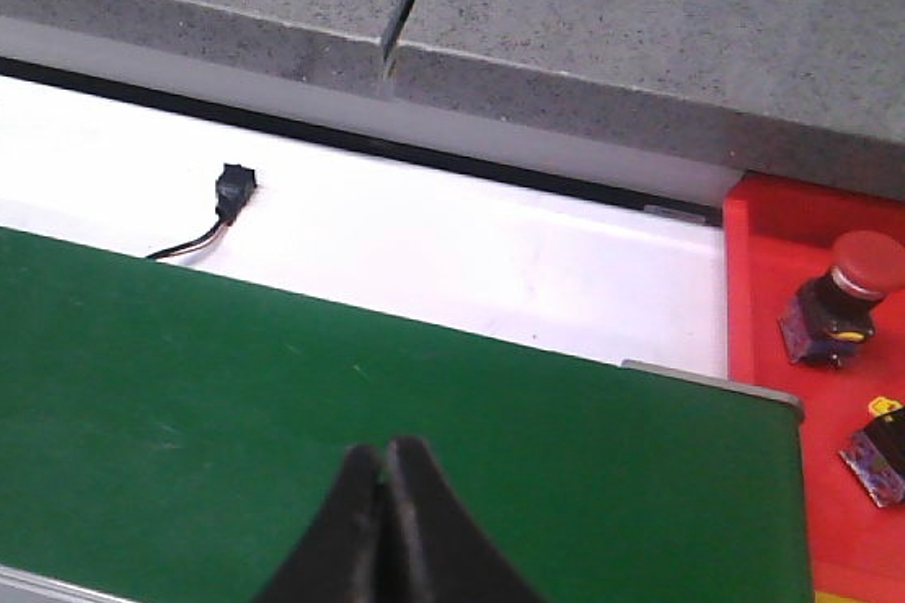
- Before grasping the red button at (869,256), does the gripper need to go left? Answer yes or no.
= No
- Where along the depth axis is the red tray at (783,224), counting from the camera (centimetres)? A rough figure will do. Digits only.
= 49
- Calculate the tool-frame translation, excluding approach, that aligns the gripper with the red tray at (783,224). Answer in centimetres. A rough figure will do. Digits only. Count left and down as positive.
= [-24, 7]
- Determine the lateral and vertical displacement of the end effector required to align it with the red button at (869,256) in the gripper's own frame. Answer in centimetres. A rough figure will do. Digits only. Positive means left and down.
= [-23, 5]
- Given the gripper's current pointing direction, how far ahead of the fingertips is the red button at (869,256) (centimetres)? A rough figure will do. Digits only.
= 28
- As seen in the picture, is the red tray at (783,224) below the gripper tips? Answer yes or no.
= No
